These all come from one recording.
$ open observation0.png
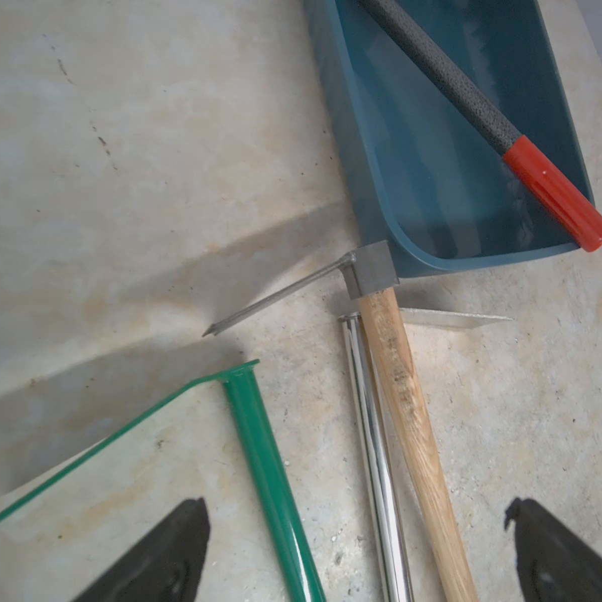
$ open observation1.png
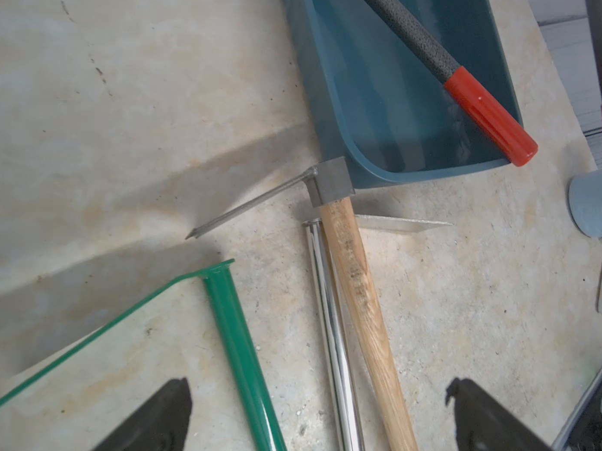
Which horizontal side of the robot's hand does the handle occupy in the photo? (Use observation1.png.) right
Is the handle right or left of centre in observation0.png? right
